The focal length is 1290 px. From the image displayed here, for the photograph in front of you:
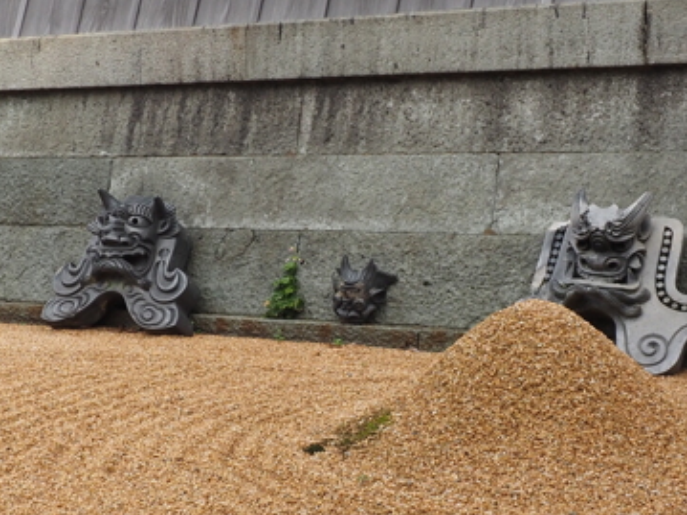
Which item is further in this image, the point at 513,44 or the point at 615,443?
the point at 513,44

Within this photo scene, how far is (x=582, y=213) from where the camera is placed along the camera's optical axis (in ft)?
21.2

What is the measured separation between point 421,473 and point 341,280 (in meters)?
2.90

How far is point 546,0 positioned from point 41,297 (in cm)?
351

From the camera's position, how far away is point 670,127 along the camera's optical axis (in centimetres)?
682

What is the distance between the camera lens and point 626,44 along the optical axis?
6872mm

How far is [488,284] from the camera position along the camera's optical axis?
6877mm

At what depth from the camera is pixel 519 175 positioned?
7047 mm

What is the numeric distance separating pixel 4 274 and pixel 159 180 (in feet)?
3.92

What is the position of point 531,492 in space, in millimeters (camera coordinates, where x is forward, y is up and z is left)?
(4107, -740, -583)

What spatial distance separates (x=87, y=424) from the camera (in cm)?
506

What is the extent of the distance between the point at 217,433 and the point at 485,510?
130 centimetres

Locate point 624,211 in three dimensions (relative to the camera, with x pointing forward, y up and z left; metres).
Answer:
(6.55, 0.23, -1.39)

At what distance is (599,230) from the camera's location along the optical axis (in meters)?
6.34

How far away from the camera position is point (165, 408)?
5.32 meters

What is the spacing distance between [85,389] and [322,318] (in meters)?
1.90

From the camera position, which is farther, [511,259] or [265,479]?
[511,259]

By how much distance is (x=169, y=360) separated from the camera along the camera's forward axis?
254 inches

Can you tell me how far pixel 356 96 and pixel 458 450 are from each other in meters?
3.63

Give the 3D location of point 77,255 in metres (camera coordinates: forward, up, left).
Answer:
(7.90, 0.01, 1.66)

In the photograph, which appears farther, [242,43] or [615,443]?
[242,43]
